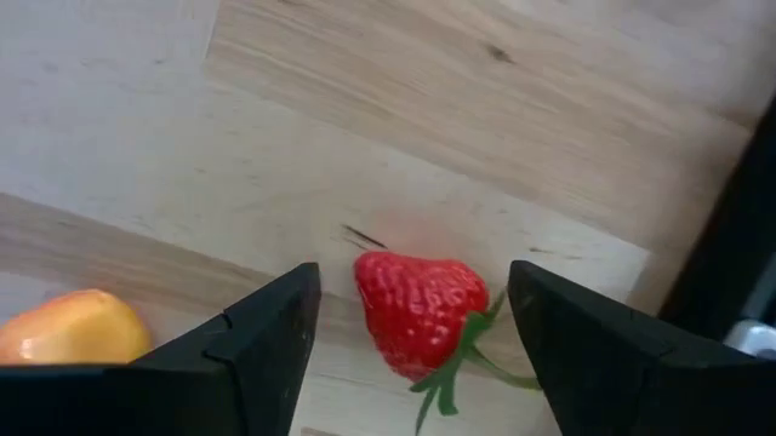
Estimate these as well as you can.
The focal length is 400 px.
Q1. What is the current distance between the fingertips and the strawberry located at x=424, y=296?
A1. 0.013 m

